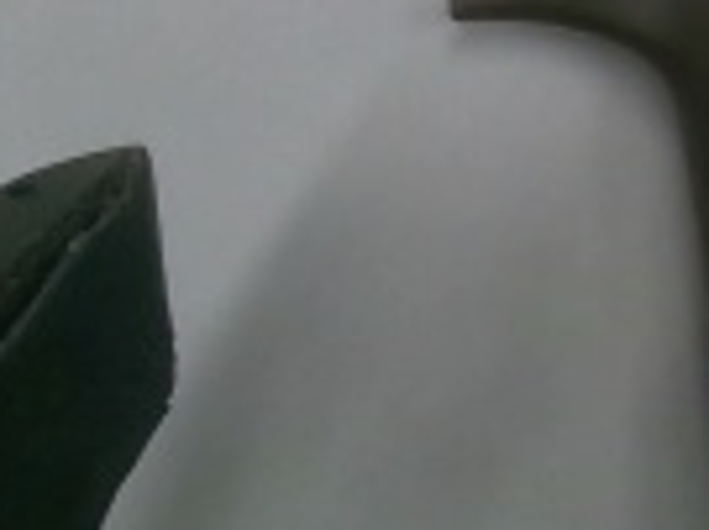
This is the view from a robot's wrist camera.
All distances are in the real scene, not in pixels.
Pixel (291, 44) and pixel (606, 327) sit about 5.2 cm from each other.
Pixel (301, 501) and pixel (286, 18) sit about 5.8 cm from each other.
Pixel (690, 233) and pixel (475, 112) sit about 3.1 cm from each other.
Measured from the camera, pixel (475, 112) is 14.1 cm away.
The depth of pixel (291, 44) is 14.2 cm.
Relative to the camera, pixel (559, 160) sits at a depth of 14.1 cm.
